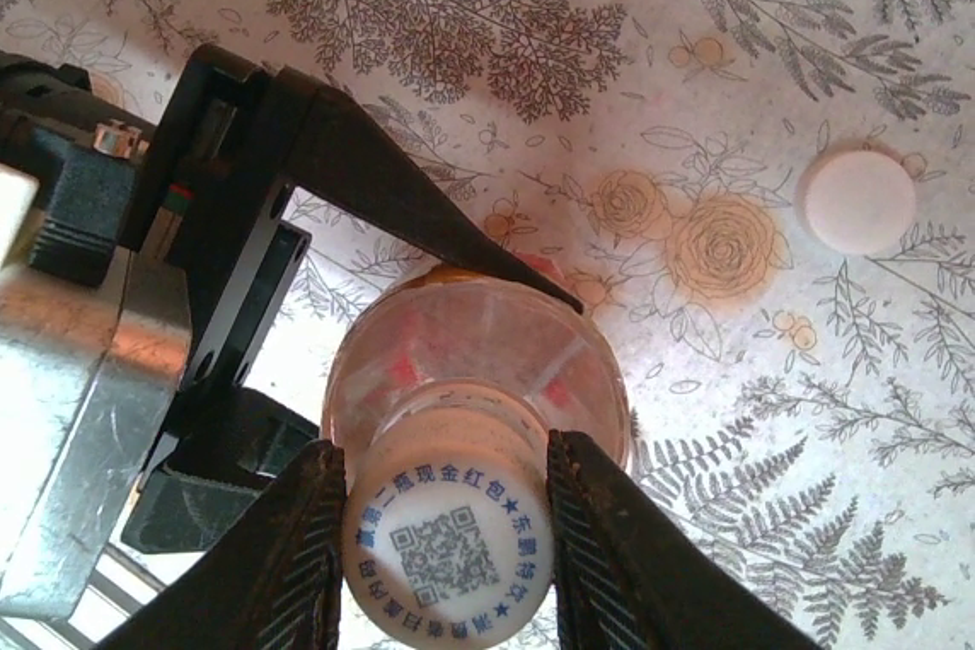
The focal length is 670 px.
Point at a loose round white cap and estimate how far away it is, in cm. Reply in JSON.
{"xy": [856, 197], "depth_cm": 24.5}
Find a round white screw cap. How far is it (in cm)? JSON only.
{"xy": [445, 522], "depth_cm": 8.8}
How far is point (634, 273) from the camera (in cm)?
26.8
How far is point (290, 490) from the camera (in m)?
0.07
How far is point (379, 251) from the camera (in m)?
0.28
